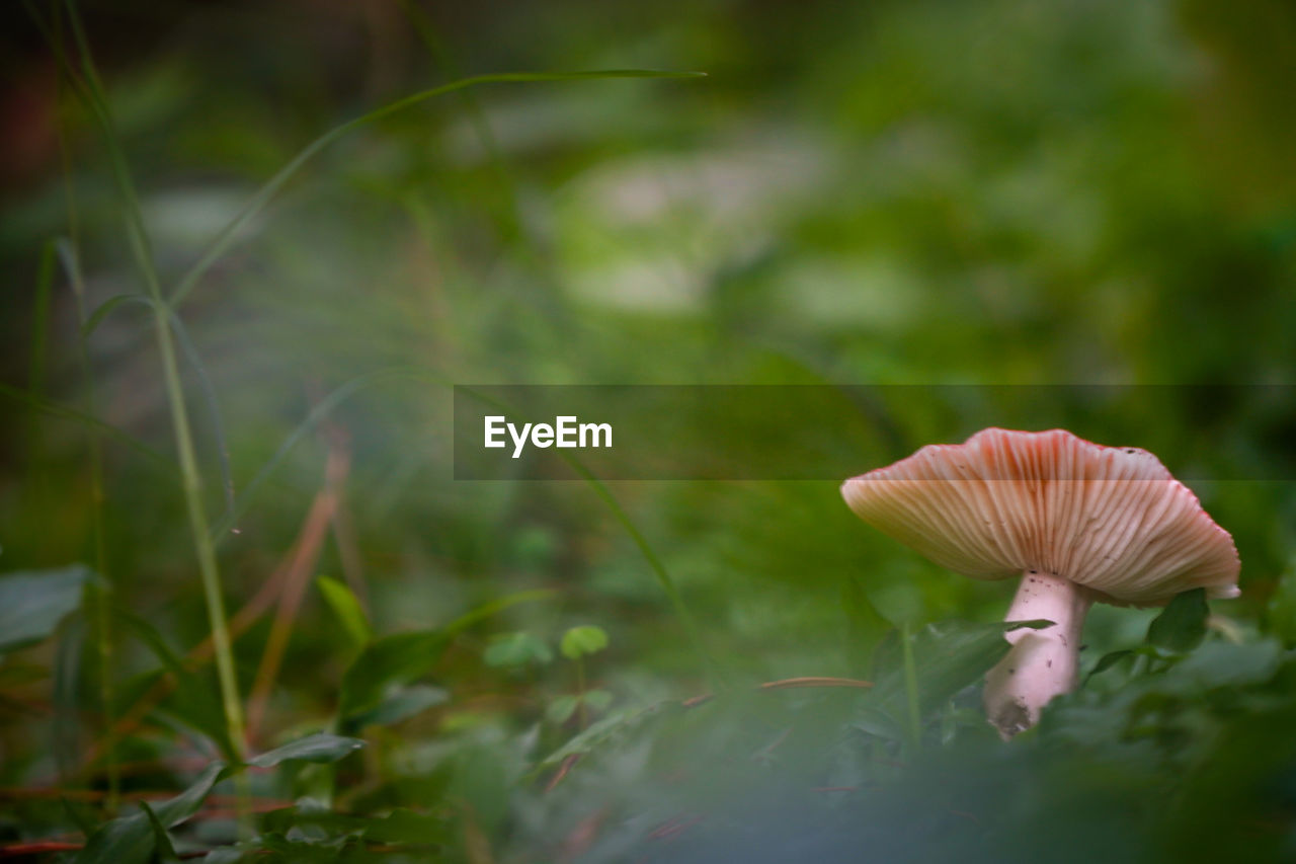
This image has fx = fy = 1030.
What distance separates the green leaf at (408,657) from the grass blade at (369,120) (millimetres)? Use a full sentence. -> In the real scene, the green leaf at (408,657) and the grass blade at (369,120) are separated by 103 millimetres, point to point.
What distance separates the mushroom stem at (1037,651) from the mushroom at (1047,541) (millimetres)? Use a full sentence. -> In the real scene, the mushroom stem at (1037,651) and the mushroom at (1047,541) are separated by 19 millimetres, point to point.
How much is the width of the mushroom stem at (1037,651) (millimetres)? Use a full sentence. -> Side to side, the width of the mushroom stem at (1037,651) is about 14 millimetres.
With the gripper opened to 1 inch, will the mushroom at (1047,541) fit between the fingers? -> No
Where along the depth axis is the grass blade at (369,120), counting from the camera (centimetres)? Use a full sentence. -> From the lens, the grass blade at (369,120) is about 19.3 centimetres away.
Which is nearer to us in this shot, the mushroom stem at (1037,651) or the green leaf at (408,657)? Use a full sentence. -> Out of the mushroom stem at (1037,651) and the green leaf at (408,657), closest to the camera is the mushroom stem.
